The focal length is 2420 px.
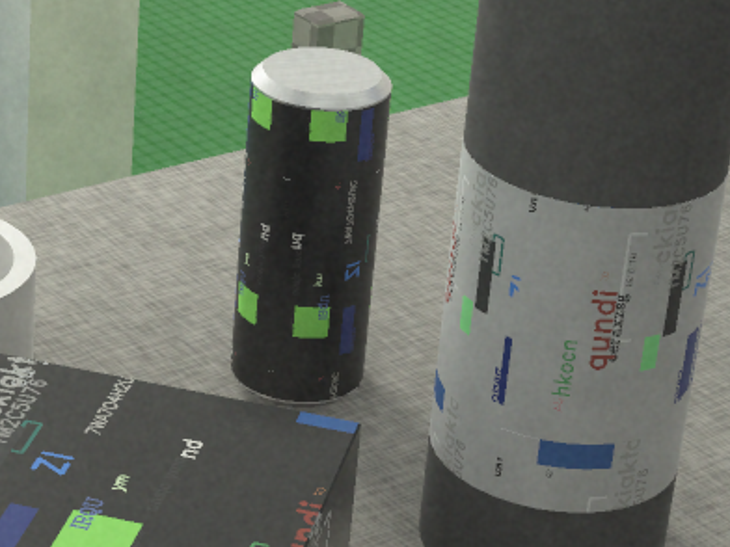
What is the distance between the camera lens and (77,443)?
31.08 inches

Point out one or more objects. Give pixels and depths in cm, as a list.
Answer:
- can (310, 224): 90.7 cm

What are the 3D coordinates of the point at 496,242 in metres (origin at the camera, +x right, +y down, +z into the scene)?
(0.043, -0.010, 0.794)

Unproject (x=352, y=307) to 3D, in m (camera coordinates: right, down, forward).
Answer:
(-0.005, 0.013, 0.932)

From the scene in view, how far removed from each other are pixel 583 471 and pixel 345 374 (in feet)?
0.50

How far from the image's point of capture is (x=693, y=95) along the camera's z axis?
0.76 meters

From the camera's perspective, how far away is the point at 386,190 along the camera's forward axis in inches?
44.49

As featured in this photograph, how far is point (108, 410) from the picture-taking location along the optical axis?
810 millimetres

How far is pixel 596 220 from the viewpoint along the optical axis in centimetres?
77.4

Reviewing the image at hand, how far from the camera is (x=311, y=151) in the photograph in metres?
0.89

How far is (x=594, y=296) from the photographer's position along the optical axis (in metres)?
0.79

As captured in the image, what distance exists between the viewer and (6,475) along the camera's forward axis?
2.522ft
